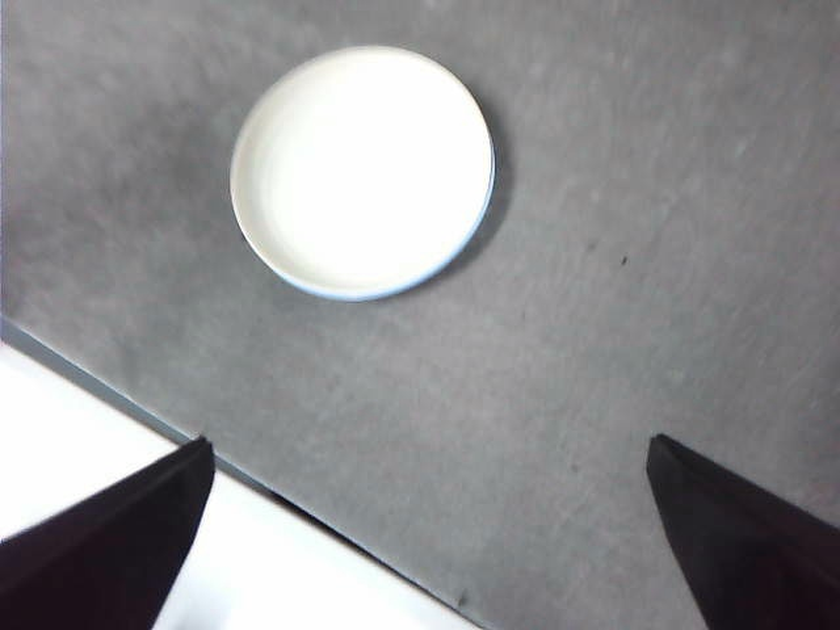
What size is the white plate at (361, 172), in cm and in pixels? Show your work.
True span ≈ 20.5 cm
Opposite edges: (242, 232), (482, 113)
Span in pixels = √((482 - 242)² + (232 - 113)²) = 268 px
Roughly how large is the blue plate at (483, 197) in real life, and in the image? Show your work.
True span ≈ 20.5 cm
Opposite edges: (236, 220), (487, 126)
Span in pixels = √((487 - 236)² + (220 - 126)²) = 268 px
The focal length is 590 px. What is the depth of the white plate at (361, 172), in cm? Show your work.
Depth = focal length · true span / span in pixels = 590 · 20.5 / 268 = 45.1 cm
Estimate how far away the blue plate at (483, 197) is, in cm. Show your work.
Depth = focal length · true span / span in pixels = 590 · 20.5 / 268 = 45.1 cm
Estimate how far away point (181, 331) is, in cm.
47.1
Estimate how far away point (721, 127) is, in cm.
44.0
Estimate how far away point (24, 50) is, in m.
0.617
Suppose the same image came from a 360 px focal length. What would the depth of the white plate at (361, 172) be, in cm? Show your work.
Depth = focal length · true span / span in pixels = 360 · 20.5 / 268 = 27.5 cm
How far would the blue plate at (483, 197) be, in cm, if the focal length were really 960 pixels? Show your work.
Depth = focal length · true span / span in pixels = 960 · 20.5 / 268 = 73.4 cm
